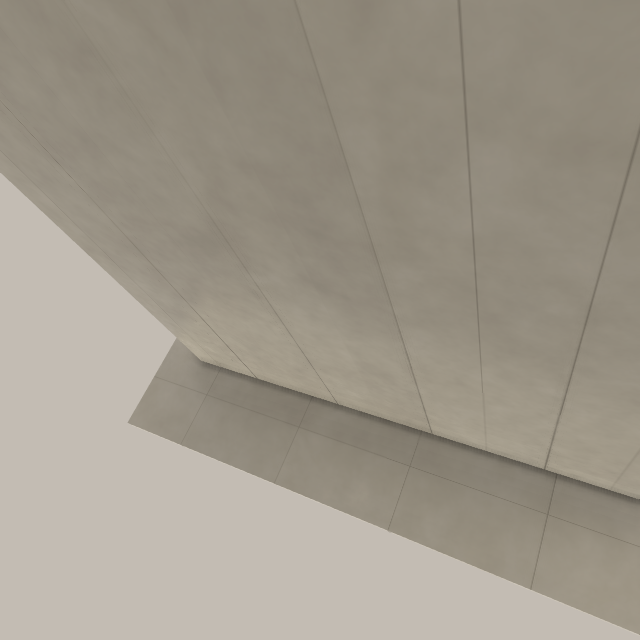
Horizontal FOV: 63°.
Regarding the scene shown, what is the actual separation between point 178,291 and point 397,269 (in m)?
1.141

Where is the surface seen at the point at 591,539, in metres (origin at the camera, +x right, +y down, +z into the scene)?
(1.081, 0.874, 2.083)

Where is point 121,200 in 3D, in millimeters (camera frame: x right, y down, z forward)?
(-620, -373, 1634)

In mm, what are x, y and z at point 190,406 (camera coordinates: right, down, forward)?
(-726, 485, 2933)

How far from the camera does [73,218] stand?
6.327 ft

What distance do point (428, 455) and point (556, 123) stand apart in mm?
1884

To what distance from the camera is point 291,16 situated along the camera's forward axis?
818 millimetres

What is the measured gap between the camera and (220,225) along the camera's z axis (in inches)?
59.60

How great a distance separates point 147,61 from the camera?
1.038 m

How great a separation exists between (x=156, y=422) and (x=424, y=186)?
2373 millimetres

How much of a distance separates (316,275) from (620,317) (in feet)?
2.586

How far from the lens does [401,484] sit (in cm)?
239.6

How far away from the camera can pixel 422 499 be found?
2338mm

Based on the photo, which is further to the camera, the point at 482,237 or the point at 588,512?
the point at 588,512

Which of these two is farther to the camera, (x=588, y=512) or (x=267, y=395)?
(x=267, y=395)

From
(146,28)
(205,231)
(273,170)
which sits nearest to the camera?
(146,28)

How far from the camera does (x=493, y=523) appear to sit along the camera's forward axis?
2.209 metres

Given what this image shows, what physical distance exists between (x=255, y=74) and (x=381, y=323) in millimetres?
890

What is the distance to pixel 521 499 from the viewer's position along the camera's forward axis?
87.62 inches

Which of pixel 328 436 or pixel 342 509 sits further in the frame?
pixel 328 436

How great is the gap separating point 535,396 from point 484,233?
79.5cm

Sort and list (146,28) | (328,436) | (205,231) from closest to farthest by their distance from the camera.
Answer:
(146,28) < (205,231) < (328,436)

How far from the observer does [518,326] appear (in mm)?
1339
